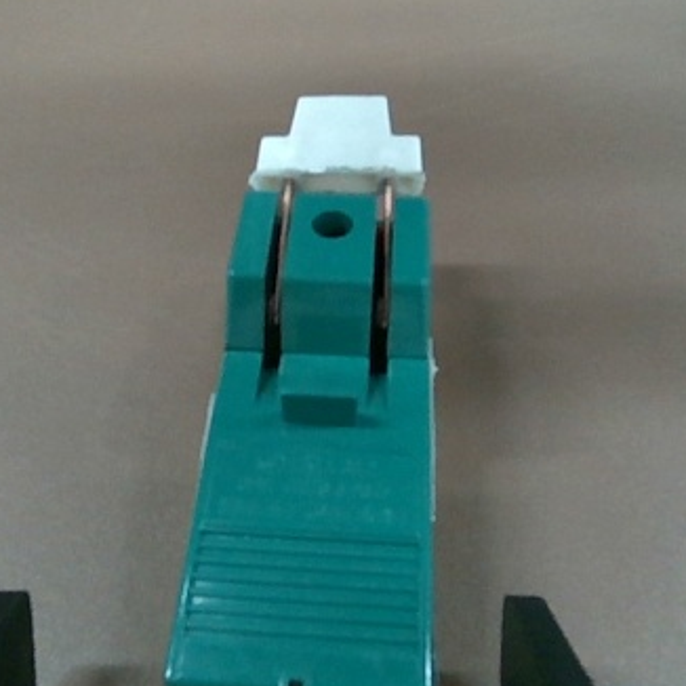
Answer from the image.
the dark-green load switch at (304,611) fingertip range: 35 millimetres
